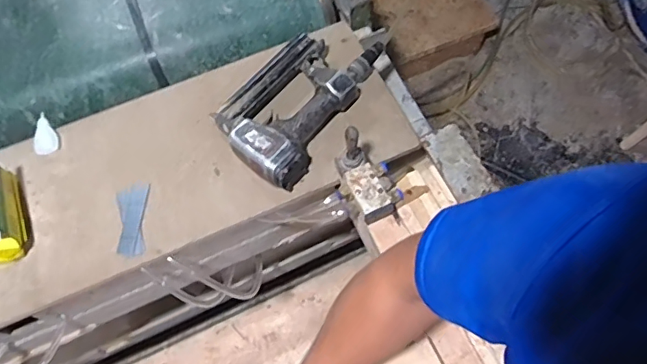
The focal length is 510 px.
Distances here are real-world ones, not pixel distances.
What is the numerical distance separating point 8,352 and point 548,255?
0.85m

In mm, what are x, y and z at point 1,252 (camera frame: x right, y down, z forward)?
(-432, 95, 693)

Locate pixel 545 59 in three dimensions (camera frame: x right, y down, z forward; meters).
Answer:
(0.780, -0.429, 1.746)

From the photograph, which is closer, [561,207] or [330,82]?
[561,207]

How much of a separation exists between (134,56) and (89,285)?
49.0cm

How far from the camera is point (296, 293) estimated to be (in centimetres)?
110.2

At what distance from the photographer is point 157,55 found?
998mm

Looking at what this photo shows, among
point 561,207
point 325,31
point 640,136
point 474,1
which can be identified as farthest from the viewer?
point 474,1

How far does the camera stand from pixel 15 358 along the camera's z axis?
2.714 feet

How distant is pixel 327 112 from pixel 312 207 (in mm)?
141

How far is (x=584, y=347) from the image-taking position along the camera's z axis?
240mm

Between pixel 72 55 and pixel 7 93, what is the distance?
0.14m

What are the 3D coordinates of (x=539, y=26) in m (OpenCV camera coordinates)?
(0.785, -0.565, 1.801)

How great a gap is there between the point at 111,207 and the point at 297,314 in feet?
1.60

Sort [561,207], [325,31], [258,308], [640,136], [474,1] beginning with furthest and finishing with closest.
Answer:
[474,1], [640,136], [258,308], [325,31], [561,207]

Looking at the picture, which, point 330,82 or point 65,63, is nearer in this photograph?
point 330,82

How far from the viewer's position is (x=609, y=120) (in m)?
1.64

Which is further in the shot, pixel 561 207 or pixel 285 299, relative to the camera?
pixel 285 299

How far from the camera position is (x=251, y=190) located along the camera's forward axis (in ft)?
2.42

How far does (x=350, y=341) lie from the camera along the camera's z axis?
1.661 feet

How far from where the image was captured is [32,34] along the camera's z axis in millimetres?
999

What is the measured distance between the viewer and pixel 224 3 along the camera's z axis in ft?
3.36

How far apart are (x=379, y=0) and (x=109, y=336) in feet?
4.44
